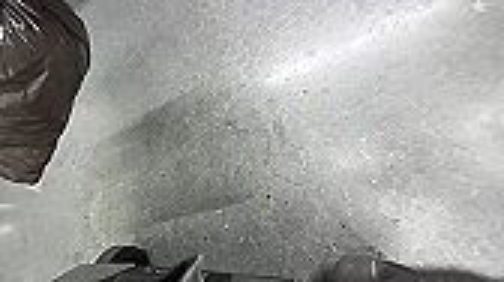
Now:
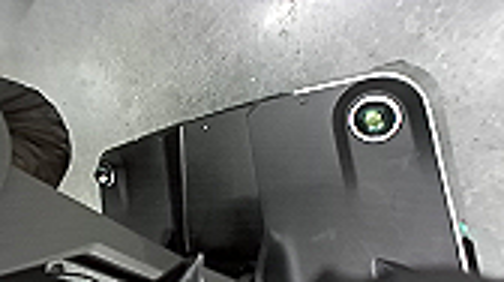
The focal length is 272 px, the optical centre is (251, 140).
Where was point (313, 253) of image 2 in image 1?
out of view
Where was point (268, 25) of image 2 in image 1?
[241, 160]
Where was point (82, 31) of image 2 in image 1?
hidden
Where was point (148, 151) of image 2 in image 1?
out of view
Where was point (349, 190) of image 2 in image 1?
out of view
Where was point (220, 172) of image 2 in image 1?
out of view
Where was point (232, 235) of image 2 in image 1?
out of view
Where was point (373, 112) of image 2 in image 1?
out of view
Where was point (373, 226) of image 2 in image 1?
out of view
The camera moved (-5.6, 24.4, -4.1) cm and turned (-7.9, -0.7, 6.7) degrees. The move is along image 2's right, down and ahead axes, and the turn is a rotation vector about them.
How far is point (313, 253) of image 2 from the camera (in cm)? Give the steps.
Same point in image 1: out of view, so can't triangulate
Depth by eye ≈ 34.3 cm
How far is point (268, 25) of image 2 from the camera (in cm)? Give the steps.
Same point in image 1: (241, 160)
Lens distortion: small
Corrected for the turn = (241, 160) rotated by (7.9, 0.7, -6.7) degrees = (245, 123)
Shift in y = 123 - 25 = 98 px
Pixels from centre = 123 - 140 = -17 px
Depth = (focal length · move down - pixels from centre · move ahead) / shift = (272 · 24.4 - (-17) · (-4.1)) / 98 = (6636.8 - 69.7) / 98 = 6567.1 / 98 = 67.0 cm
